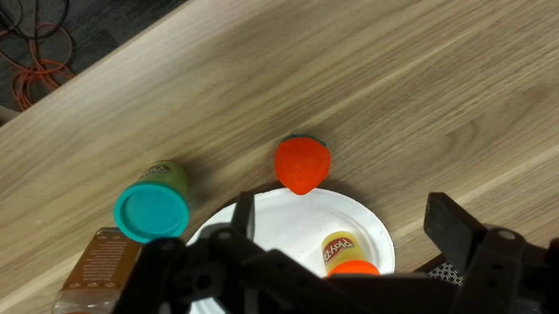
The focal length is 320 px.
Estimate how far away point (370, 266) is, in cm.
27.9
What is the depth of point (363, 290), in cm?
8.9
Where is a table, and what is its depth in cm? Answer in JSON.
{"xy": [415, 65], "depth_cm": 26.5}
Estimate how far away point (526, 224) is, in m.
0.359
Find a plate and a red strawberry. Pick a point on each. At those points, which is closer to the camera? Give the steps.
Plate: pixel (288, 226), depth ≈ 31.4 cm
Red strawberry: pixel (301, 165), depth ≈ 24.2 cm
Comparison: 24.2 < 31.4
Answer: red strawberry
